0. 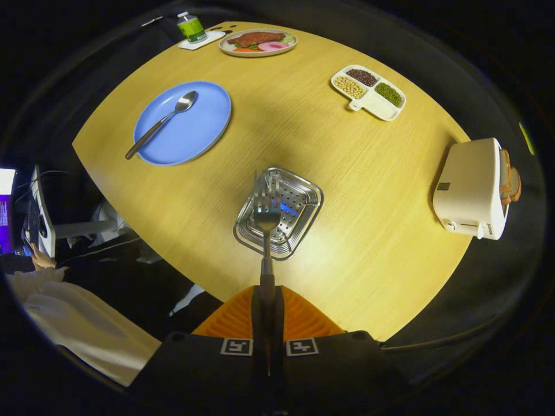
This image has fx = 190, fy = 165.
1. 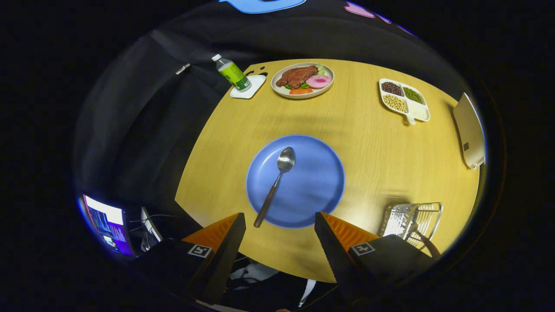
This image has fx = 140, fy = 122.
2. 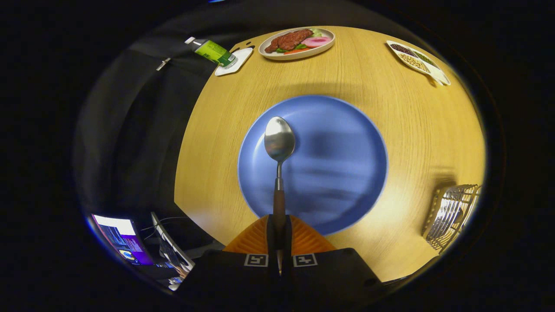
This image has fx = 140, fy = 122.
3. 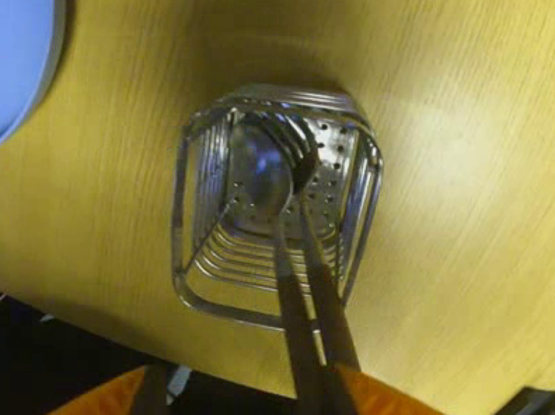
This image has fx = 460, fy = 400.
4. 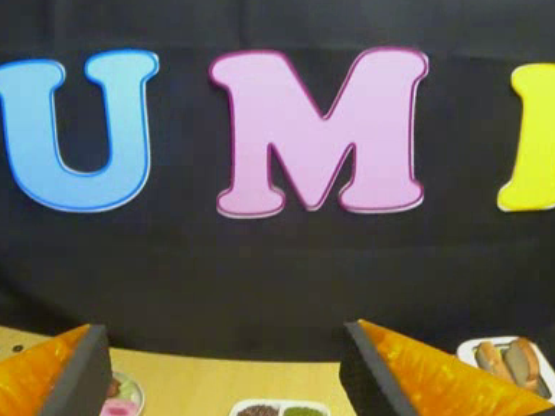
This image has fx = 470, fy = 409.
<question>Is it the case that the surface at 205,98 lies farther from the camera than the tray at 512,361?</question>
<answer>Yep</answer>
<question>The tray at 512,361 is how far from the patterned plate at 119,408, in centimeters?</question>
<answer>59.9 cm</answer>
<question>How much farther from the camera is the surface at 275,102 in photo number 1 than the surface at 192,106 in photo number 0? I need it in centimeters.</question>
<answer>9.7 cm</answer>
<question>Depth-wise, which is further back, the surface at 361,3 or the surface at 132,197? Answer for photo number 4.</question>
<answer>The surface at 132,197</answer>
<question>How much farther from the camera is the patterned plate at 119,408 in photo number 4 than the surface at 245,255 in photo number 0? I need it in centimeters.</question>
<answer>39.2 cm</answer>
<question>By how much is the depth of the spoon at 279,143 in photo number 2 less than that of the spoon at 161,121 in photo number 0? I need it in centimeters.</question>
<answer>9.5 cm</answer>
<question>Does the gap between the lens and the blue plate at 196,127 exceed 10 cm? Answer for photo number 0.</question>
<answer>Yep</answer>
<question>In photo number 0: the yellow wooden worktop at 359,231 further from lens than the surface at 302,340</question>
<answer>Yep</answer>
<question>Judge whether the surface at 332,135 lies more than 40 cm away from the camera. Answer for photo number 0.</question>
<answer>Nope</answer>
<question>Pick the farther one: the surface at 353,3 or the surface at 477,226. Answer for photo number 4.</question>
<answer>The surface at 477,226</answer>
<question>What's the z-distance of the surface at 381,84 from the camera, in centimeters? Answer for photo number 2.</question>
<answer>15.4 cm</answer>
